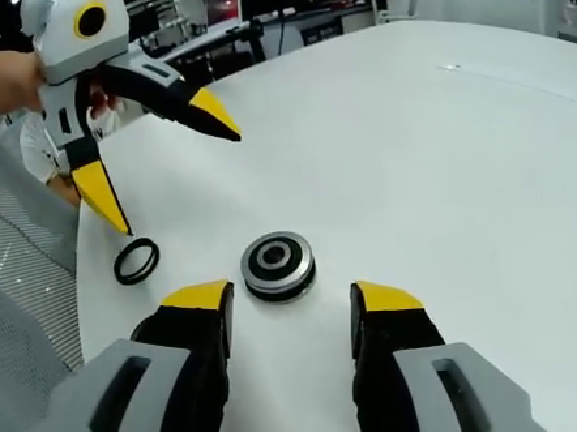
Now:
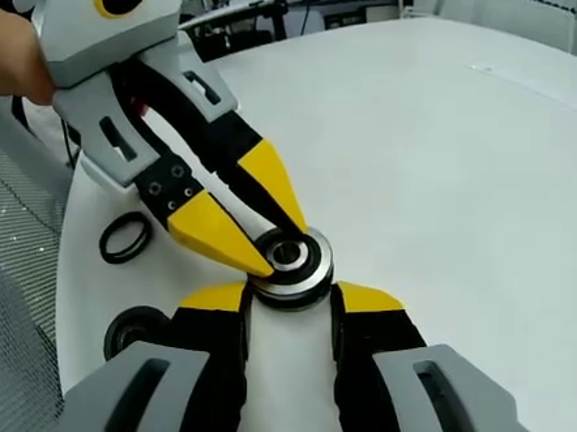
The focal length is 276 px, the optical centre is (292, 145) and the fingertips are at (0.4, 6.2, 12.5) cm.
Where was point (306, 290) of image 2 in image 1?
[291, 283]
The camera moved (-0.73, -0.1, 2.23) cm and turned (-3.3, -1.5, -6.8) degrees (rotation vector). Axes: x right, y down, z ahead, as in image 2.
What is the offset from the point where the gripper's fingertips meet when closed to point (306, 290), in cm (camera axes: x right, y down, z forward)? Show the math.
Match in image 1: (291, 283)
Lens distortion: large, but it mostly cancels out here
Corrected for the turn = (291, 283) rotated by (3.3, 1.5, 6.8) degrees = (283, 263)
Disparity in y = 263 - 290 = -27 px
Pixels from centre = 263 - 145 = 118 px
Depth = (focal length * move down - pixels from centre * move ahead) / disparity = (276 * (-0.1) - 118 * 2.23) / (-27) = (-27.6 - 263.14) / (-27) = -290.74 / (-27) = 10.8 cm
Right of the camera ≈ 0.6 cm
Down from the camera ≈ 6.3 cm
Offset = (right, down, depth) - fingertips = (0.6, 6.3, 10.8) - (0.4, 6.2, 12.5) = (0.2, 0.1, -1.7) cm
Would the fingertips close on that exact spot? yes
